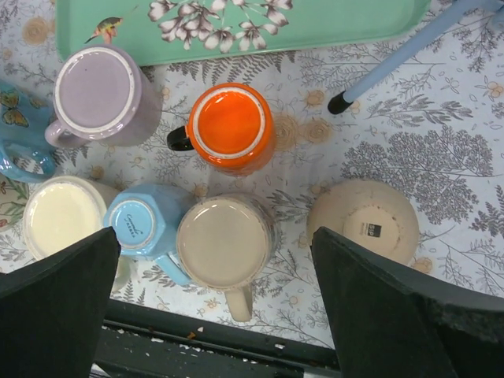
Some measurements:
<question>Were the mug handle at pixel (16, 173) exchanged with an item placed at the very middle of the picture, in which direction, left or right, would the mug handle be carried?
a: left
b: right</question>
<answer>b</answer>
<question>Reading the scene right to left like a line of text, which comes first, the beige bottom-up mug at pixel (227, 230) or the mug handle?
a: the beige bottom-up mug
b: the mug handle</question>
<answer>a</answer>
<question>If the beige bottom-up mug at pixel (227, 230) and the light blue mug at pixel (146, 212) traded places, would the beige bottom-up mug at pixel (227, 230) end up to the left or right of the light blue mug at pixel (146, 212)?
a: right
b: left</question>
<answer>b</answer>
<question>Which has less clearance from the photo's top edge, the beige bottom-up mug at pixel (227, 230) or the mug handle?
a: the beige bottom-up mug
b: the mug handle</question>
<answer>b</answer>
